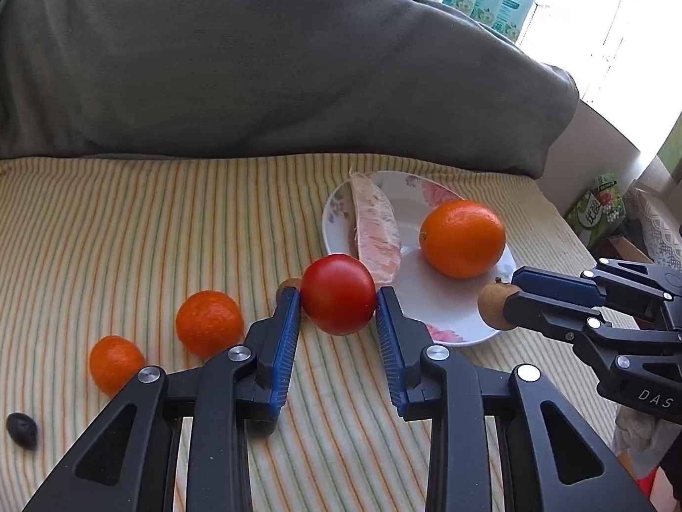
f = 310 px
The striped cloth at column 96, row 235 stays where it is. Does the red tomato at column 338, row 293 need to be moved left or right to reach it? Left.
To reach the red tomato at column 338, row 293, which way would the flowered plate at column 448, row 323 need to slide across the image, right or left? Left.
one word, left or right: which side of the grey pillow at column 244, row 75 is the striped cloth at column 96, row 235 on in the picture? Left.
